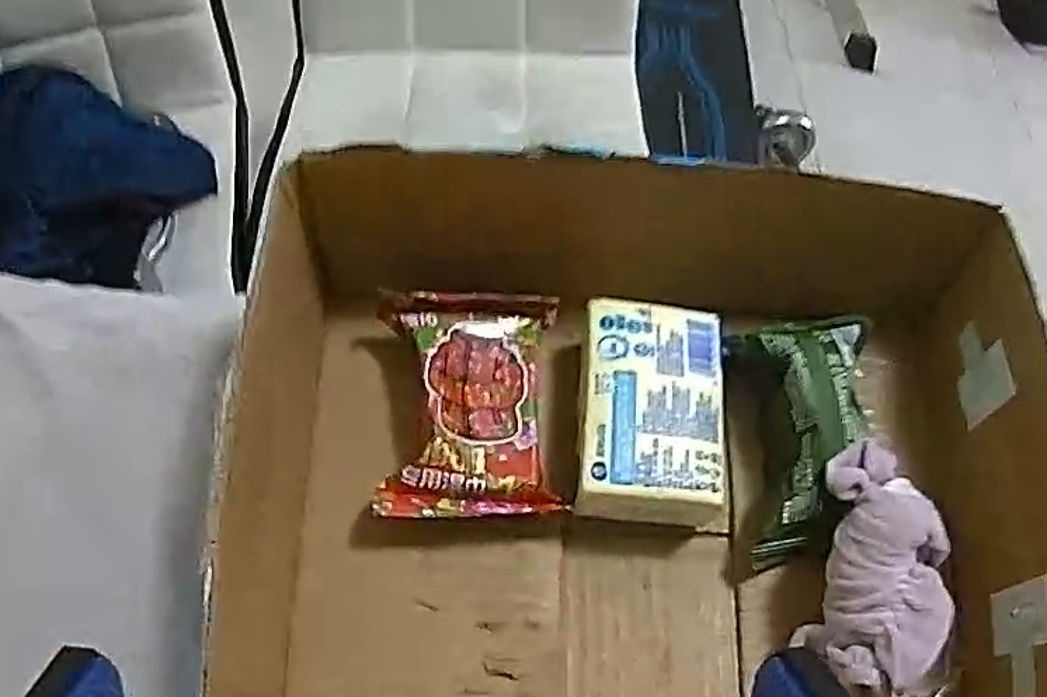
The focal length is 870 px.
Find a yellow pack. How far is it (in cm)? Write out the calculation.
Position in the image: (654, 414)
Edge pixels: (651, 522), (663, 304)
Size in the image = √((663 - 651)² + (522 - 304)²) = 218 px
Real size ≈ 9.7 cm
Depth = focal length × real size / size in the image = 870 × 9.7 / 218 = 38.7 cm
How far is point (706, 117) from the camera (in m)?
1.25
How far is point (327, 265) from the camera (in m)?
0.41
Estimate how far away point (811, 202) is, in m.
0.35
